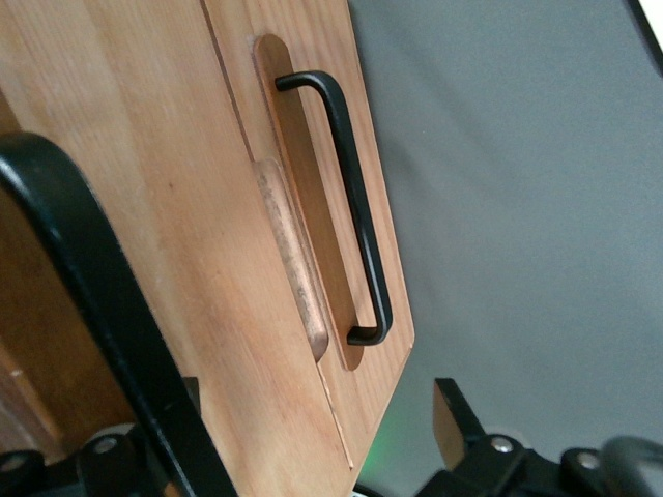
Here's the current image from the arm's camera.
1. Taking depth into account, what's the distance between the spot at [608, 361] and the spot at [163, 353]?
About 0.368 metres
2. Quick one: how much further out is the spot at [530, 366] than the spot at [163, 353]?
About 0.274 metres
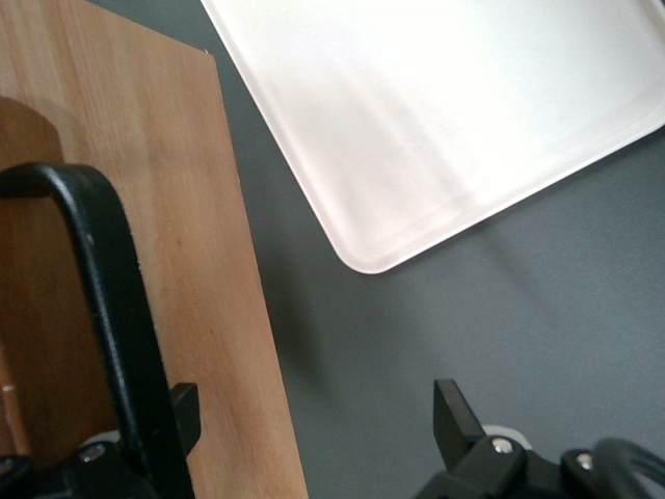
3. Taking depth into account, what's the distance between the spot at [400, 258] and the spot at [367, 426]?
About 0.170 metres
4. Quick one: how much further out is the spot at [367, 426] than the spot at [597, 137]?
About 0.115 metres
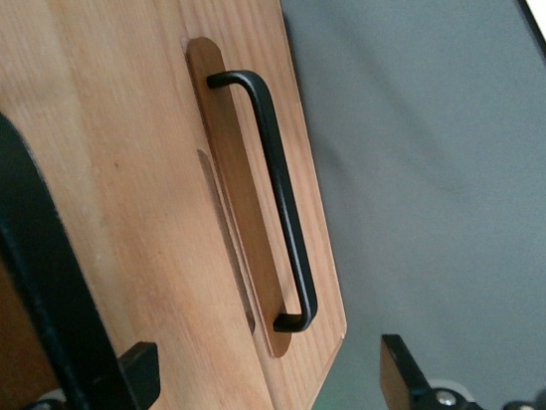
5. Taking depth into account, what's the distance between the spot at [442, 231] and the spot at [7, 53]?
About 0.307 metres
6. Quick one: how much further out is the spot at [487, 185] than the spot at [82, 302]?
About 0.208 metres
